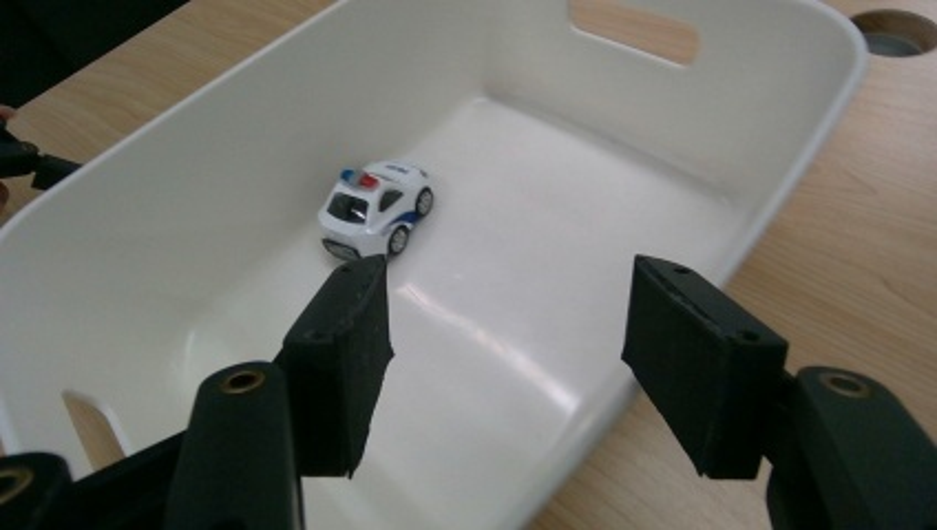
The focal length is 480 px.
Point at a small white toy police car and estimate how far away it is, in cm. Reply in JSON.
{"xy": [376, 208], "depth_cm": 23.0}
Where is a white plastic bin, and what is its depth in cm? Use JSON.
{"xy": [706, 142], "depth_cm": 23.3}
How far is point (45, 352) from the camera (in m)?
0.179
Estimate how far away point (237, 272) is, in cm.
24.8
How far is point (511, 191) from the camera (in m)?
0.264
